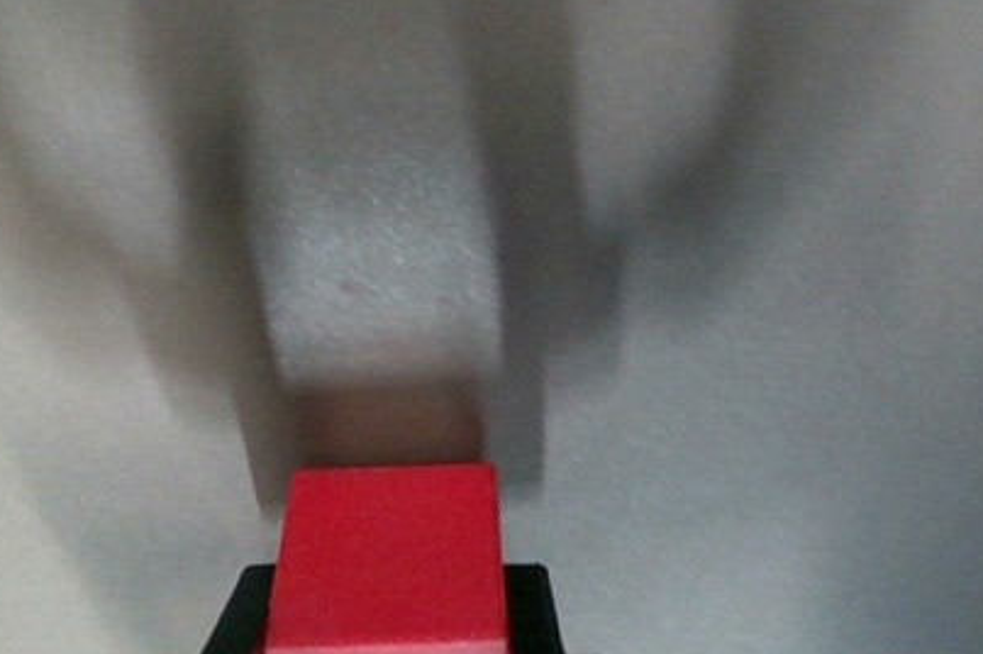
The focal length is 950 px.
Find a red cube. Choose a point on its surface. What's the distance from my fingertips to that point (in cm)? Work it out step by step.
Where the fingertips would meet: at (395, 613), depth ≈ 16.4 cm
Red cube: at (389, 621), depth ≈ 13.2 cm
Ahead = object depth - fingertip depth = 13.2 - 16.4 = -3.2 cm
Right of the fingertips ≈ 0.1 cm
Down from the fingertips ≈ -1.1 cm
Total distance = √(ahead² + right² + down²) = √((-3.2)² + 0.1² + (-1.1)²) = 3.4 cm
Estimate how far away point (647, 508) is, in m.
0.183
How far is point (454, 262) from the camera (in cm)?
14.6
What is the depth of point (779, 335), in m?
0.159
